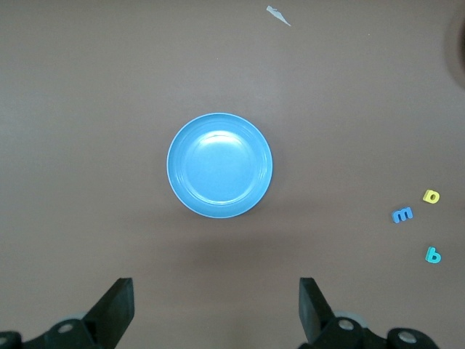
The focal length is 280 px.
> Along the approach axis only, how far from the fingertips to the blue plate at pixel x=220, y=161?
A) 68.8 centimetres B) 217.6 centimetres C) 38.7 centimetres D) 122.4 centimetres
C)
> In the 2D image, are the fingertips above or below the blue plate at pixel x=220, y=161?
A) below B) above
A)
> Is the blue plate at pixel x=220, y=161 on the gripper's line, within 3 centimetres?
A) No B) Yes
A)
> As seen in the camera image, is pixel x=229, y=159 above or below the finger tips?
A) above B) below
A)
